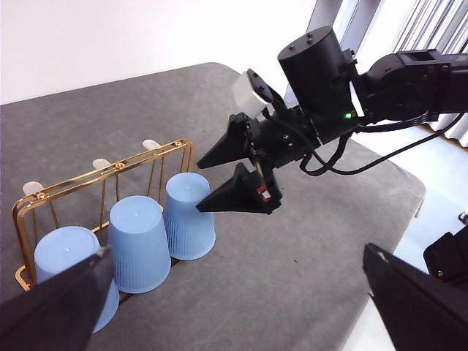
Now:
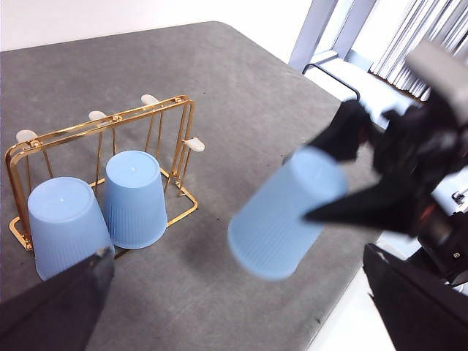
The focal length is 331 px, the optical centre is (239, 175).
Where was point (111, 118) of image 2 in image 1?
[114, 166]
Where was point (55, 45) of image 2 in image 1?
[59, 94]
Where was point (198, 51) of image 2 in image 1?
[196, 92]
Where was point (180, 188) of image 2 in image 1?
hidden
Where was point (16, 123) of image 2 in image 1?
[22, 171]
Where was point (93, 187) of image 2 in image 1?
[97, 232]
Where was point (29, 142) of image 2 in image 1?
[35, 194]
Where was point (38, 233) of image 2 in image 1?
hidden
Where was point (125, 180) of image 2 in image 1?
[128, 225]
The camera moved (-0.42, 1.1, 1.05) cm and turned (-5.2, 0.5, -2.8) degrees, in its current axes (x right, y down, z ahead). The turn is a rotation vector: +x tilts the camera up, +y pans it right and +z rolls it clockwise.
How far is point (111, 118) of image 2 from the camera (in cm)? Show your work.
Match in image 1: (114, 166)
Lens distortion: small
Corrected for the turn = (114, 166) rotated by (5.2, -0.5, 2.8) degrees = (111, 129)
Parallax in y = 129 - 118 = 11 px
Pixels from centre = 129 - 175 = -46 px
Depth = (focal length * move down - pixels from centre * move ahead) / parallax = (331 * 1.1 - (-46) * 1.05) / 11 = (364.1 - (-48.3)) / 11 = 412.4 / 11 = 37.5 cm
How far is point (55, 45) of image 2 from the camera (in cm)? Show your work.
Match in image 1: (59, 94)
Lens distortion: small
Corrected for the turn = (59, 94) rotated by (5.2, -0.5, 2.8) degrees = (55, 52)
Parallax in y = 52 - 45 = 7 px, too small to triangulate
Depth ~ 75.4 cm
